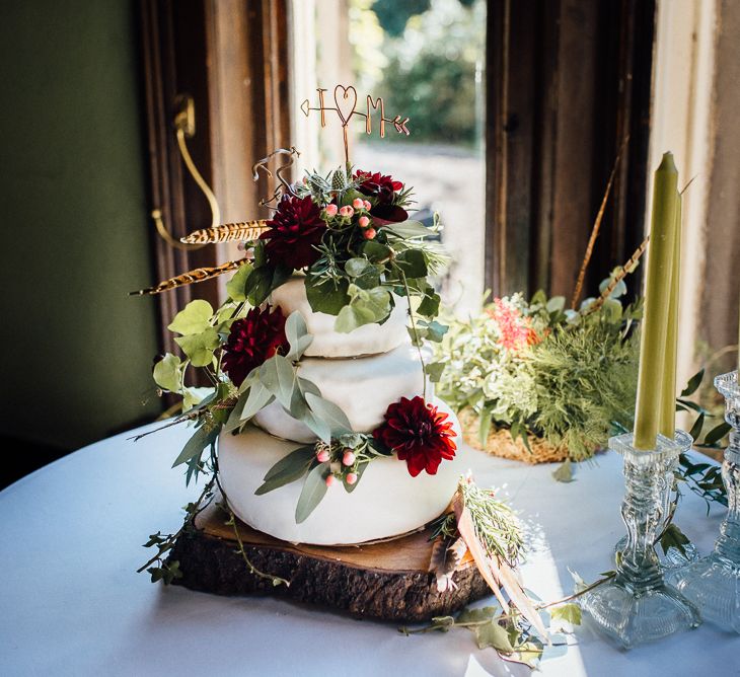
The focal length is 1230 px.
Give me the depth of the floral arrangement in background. 1469 mm.
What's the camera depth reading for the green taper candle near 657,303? 1041 mm.
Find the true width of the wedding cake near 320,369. 257 mm.
